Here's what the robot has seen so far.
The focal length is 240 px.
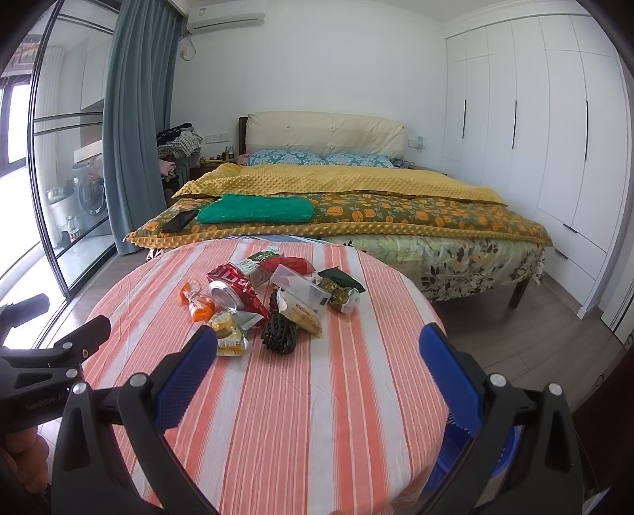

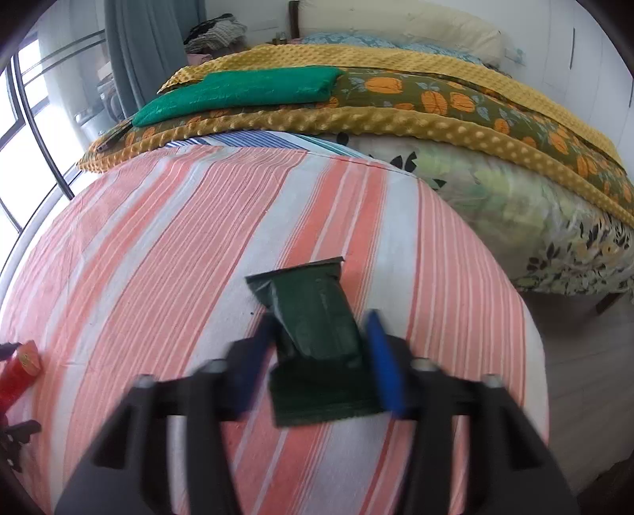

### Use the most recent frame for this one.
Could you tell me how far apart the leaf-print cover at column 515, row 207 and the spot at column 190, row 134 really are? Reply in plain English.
Measured in 3D, the distance from the leaf-print cover at column 515, row 207 to the spot at column 190, row 134 is 49 centimeters.

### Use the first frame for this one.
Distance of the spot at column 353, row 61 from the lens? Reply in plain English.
The depth of the spot at column 353, row 61 is 196 centimeters.

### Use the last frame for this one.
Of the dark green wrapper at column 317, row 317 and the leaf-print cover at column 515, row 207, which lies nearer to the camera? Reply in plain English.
Comparing the dark green wrapper at column 317, row 317 with the leaf-print cover at column 515, row 207, the nearer to the camera is the dark green wrapper.

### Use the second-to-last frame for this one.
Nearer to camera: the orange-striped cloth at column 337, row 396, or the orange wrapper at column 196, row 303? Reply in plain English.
Between the orange wrapper at column 196, row 303 and the orange-striped cloth at column 337, row 396, the nearer to the camera turns out to be the orange-striped cloth.

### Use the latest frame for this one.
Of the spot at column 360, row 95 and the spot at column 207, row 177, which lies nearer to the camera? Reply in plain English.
The nearer to the camera, of the spot at column 360, row 95 and the spot at column 207, row 177, is the spot at column 207, row 177.

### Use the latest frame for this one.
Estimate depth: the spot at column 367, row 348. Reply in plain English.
Along the camera's viewing axis, the spot at column 367, row 348 is 11 centimeters out.

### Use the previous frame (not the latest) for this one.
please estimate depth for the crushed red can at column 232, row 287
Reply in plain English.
Relative to the camera, the crushed red can at column 232, row 287 sits at a depth of 33 centimeters.

